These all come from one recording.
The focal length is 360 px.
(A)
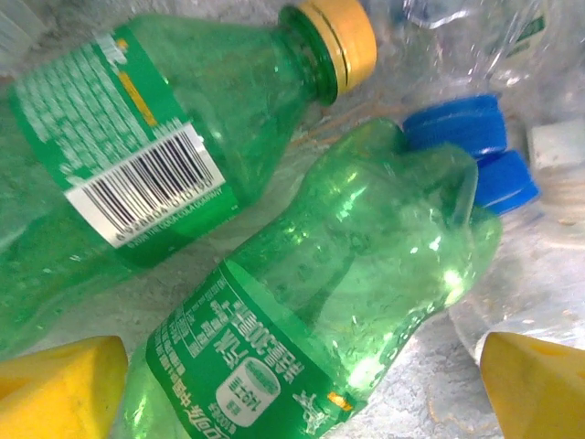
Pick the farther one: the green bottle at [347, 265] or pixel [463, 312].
pixel [463, 312]

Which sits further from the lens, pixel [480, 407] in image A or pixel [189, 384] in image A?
pixel [480, 407] in image A

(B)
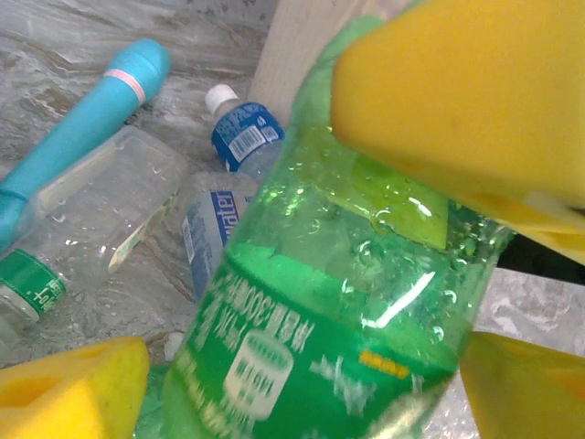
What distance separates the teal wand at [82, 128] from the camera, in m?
0.264

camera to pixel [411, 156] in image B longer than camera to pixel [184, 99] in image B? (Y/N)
N

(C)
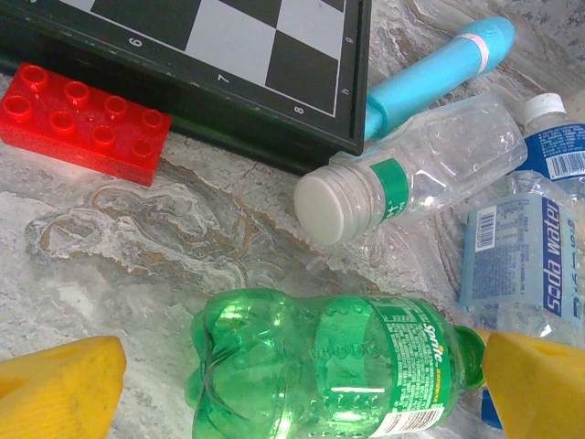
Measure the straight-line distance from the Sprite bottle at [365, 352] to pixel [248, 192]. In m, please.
0.106

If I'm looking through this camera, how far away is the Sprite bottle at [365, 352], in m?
0.139

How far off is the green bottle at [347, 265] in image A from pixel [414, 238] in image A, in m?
0.019

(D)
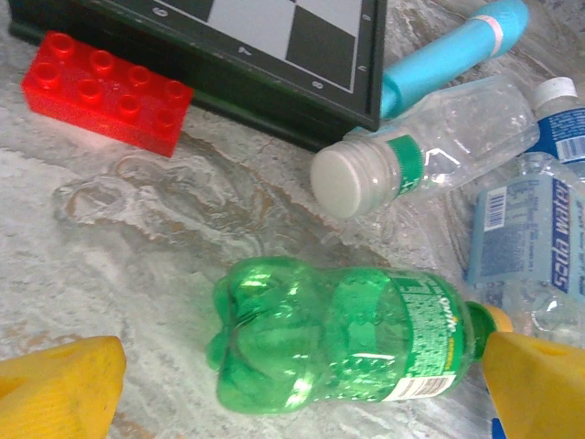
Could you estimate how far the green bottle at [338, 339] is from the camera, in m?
0.139

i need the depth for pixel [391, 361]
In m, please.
0.143

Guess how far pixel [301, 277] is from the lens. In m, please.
0.140

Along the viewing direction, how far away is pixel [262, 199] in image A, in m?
0.143

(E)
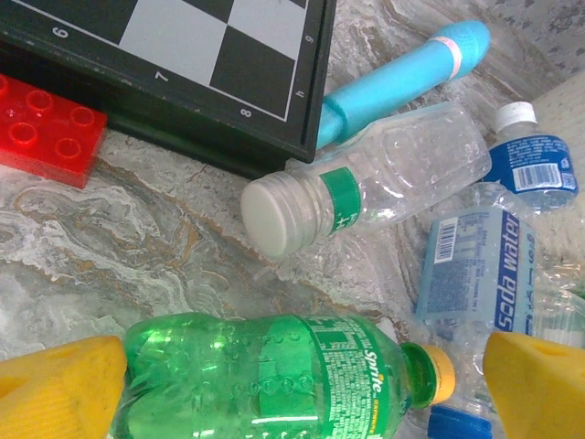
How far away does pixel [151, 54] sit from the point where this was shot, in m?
0.155

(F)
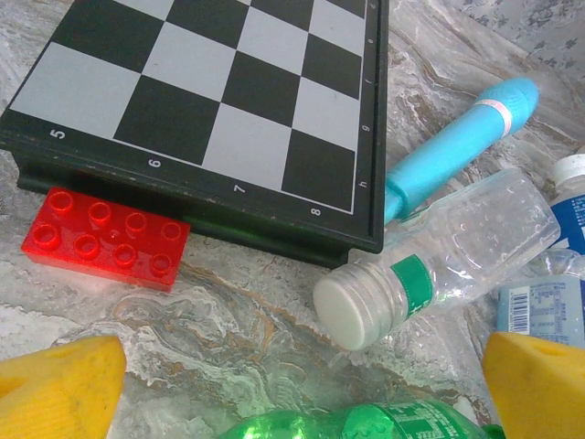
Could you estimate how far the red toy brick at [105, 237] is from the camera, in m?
0.159

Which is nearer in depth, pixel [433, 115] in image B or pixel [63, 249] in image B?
pixel [433, 115] in image B

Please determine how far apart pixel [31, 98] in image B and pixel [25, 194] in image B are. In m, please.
0.122

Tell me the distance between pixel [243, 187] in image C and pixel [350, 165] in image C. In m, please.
0.060

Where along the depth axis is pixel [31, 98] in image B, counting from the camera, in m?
0.295

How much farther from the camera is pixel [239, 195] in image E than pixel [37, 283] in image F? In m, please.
0.043

